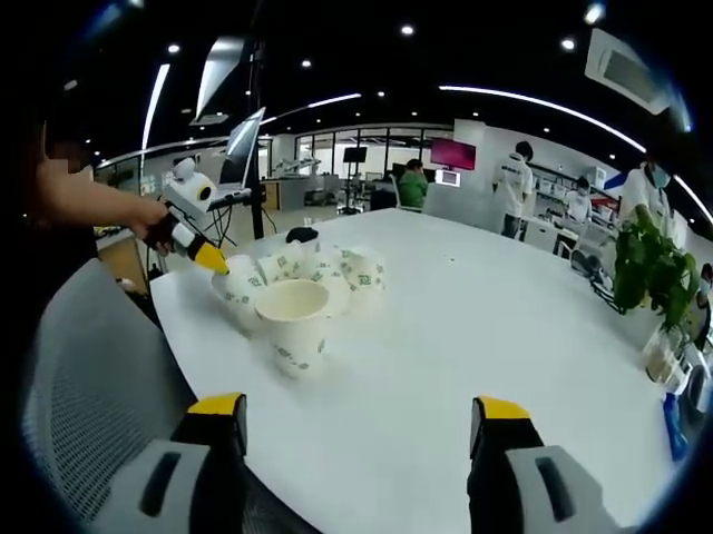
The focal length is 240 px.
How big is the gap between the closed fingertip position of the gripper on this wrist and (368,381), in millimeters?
120

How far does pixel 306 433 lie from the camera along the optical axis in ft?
0.581

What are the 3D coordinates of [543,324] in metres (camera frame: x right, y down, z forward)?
(0.347, 0.070, 0.335)

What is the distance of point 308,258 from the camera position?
0.367 metres

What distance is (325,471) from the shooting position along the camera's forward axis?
0.146m

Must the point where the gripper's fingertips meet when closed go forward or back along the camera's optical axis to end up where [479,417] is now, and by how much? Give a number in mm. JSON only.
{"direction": "back", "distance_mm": 47}

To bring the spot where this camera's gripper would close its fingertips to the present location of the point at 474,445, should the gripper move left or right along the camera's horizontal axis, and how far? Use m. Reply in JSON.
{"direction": "right", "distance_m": 0.037}

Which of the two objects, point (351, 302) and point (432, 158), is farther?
point (432, 158)

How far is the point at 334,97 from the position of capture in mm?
3347

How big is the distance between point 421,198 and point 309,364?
2.341 m

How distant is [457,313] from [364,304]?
154 millimetres

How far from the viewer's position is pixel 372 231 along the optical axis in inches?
30.60

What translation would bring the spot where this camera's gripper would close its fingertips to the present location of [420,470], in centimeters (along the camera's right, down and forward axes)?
(4.1, 9.7, 1.9)

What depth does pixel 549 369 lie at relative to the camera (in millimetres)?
236

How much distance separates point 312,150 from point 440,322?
580.2 centimetres

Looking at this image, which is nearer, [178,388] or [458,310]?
[178,388]

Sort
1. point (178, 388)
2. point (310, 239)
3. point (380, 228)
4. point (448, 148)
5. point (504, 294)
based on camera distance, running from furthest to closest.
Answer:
point (448, 148) > point (380, 228) > point (310, 239) > point (504, 294) > point (178, 388)

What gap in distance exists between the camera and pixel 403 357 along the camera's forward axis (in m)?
0.273

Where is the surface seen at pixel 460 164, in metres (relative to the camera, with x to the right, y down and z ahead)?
(1.320, -1.577, 2.502)

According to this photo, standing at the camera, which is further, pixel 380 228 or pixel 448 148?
pixel 448 148

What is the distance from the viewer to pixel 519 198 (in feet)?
5.930

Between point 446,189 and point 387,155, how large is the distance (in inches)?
176.75

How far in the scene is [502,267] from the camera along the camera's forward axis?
0.572 m

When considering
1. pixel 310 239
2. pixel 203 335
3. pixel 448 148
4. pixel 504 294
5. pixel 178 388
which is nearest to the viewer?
pixel 178 388

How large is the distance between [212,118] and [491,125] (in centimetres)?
601.0

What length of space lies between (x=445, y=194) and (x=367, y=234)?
0.636 metres

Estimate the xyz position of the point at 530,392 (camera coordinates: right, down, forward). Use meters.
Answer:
(0.212, 0.129, 0.209)
